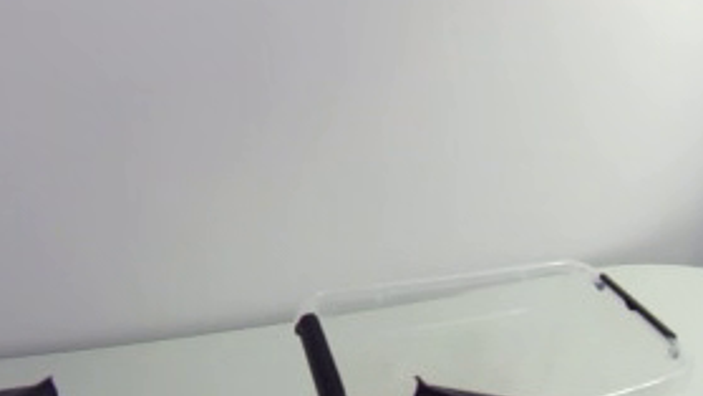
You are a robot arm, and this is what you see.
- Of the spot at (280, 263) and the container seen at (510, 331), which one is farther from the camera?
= spot at (280, 263)
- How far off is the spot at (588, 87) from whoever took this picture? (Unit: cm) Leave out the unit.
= 80
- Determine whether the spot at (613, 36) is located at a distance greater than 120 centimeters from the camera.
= no
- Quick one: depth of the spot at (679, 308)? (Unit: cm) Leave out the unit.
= 78
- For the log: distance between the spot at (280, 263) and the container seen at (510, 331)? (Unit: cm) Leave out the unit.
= 32
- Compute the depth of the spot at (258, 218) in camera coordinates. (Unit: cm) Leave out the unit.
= 69
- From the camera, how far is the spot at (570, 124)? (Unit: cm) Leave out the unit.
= 81
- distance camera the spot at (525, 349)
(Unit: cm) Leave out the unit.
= 52
